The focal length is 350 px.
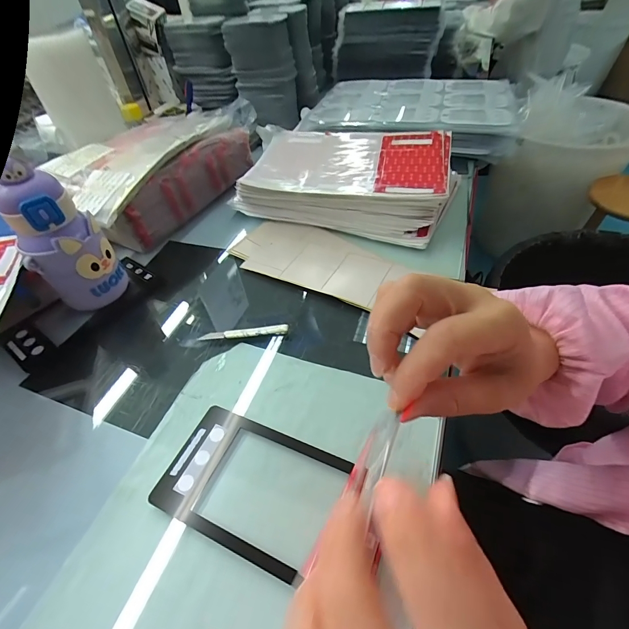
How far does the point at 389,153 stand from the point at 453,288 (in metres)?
0.474

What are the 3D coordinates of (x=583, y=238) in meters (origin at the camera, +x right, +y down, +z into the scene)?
(0.653, -0.184, 0.845)

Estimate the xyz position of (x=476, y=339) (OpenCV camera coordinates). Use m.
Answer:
(0.075, 0.012, 0.160)

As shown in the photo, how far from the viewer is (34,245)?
0.401 meters

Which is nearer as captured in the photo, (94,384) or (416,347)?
(416,347)

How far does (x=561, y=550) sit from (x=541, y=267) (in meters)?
0.618

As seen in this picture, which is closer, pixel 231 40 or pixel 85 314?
pixel 85 314

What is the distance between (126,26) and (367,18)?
670mm

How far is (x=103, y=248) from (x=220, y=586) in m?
0.399

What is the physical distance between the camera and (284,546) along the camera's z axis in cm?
27.5

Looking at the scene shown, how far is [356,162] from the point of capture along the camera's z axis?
0.567 metres

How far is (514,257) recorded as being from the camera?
0.782m

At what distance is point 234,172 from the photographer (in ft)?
2.222

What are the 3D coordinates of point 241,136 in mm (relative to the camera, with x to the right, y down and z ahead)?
(-137, -338, 660)

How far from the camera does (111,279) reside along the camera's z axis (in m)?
0.467

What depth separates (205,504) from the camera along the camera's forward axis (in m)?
0.300

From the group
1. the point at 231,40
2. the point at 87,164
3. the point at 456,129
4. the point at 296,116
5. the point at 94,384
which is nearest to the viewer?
the point at 94,384

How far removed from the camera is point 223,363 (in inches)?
16.15

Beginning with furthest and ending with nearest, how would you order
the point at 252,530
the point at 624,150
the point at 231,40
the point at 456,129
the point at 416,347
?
the point at 624,150 → the point at 231,40 → the point at 456,129 → the point at 252,530 → the point at 416,347

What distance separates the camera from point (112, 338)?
21.49 inches

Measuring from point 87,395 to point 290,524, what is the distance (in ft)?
1.274

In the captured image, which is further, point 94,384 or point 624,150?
point 624,150

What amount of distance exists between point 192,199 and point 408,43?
0.874m
